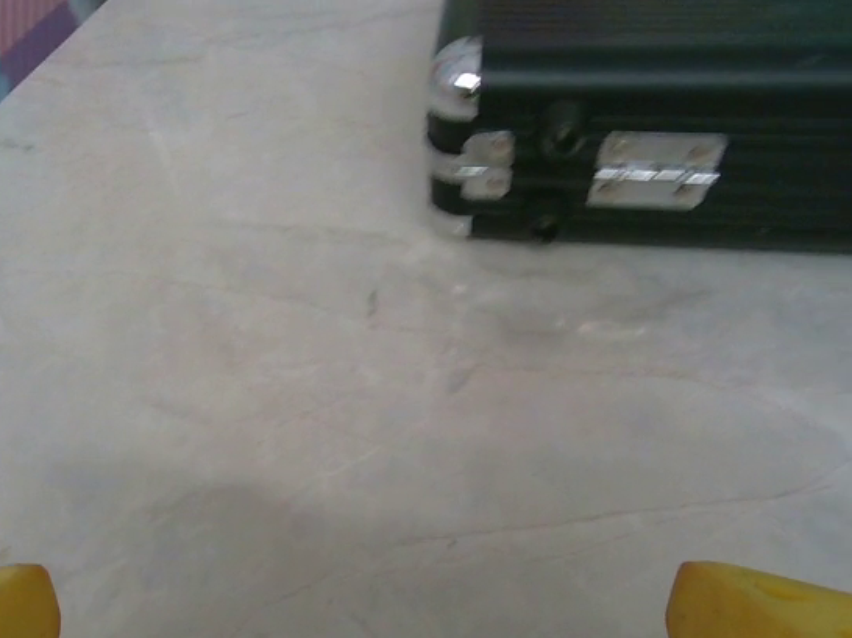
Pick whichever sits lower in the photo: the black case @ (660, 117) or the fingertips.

the fingertips

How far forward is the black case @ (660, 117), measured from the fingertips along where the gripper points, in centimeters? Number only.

10.4

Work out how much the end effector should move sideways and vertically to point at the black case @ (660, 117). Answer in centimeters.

right 8.0, up 6.2

